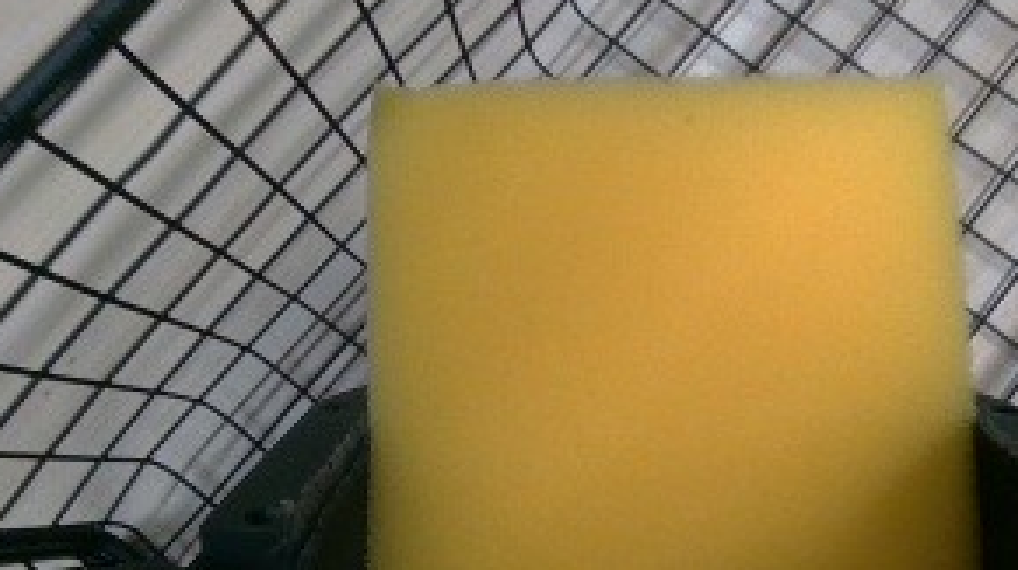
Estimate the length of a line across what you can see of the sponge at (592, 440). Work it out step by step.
Real size ≈ 6.4 cm
Edges: (372, 440), (970, 440)
Size in the image = 970 - 372 = 598 px
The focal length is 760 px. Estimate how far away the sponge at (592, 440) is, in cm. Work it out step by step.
Distance from the camera = focal length × real size / size in the image = 760 × 6.4 / 598 = 8.1 cm
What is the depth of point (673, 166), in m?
0.08
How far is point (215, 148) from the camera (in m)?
0.15
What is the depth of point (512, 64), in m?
0.15
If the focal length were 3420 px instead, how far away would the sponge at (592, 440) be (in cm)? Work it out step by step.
Distance from the camera = focal length × real size / size in the image = 3420 × 6.4 / 598 = 36.6 cm
